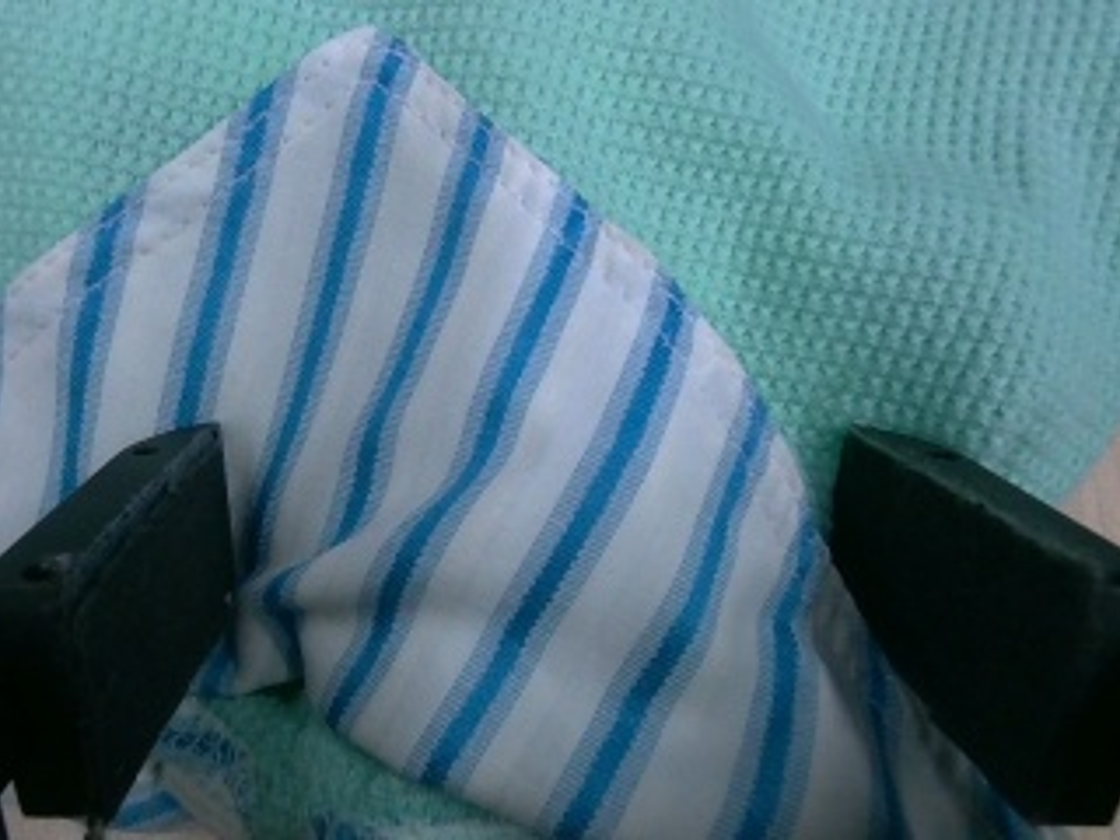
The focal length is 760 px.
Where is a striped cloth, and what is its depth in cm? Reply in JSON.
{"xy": [540, 596], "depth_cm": 8.5}
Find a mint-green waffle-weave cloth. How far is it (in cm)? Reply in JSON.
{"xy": [901, 173], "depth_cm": 10.8}
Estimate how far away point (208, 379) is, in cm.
9.4
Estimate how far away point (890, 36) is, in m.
0.107
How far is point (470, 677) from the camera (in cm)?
8.4
